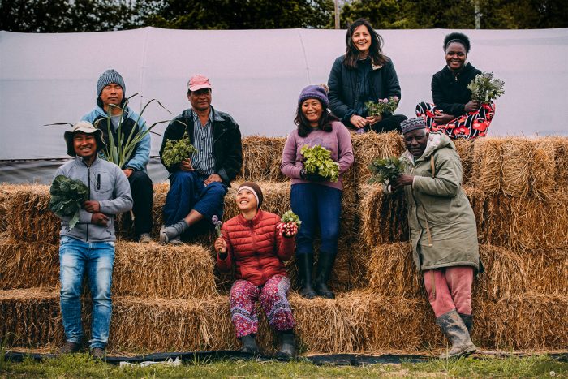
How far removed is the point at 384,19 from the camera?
21.0 m

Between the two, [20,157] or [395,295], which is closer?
[395,295]

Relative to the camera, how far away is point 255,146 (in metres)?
8.03

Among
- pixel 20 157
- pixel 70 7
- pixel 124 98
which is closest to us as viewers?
pixel 124 98

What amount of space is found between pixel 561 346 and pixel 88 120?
466 centimetres

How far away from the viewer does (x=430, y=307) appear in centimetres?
644

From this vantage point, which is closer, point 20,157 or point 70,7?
point 20,157

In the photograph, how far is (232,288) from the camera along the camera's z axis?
6266 millimetres

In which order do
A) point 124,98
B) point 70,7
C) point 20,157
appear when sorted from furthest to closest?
point 70,7 > point 20,157 > point 124,98

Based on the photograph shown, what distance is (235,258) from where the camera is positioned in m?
6.46

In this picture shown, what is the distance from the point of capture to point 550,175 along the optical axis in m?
6.64

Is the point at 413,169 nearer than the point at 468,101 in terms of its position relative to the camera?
Yes

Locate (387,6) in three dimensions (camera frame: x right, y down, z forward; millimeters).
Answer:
(2822, -4980, 20875)

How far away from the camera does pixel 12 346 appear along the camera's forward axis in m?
6.28

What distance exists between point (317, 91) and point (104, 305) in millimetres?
2627

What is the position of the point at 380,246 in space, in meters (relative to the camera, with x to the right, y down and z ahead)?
(0.83, 0.49, 6.54)

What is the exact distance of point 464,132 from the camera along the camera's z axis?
7457 millimetres

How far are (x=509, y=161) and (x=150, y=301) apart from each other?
3.29m

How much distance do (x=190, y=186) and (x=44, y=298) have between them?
5.09ft

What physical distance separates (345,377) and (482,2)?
1848 centimetres

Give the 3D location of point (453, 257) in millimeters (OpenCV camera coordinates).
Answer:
(1354, 546, 6125)

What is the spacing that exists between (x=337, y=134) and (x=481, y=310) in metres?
1.99

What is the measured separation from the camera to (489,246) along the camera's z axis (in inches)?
259
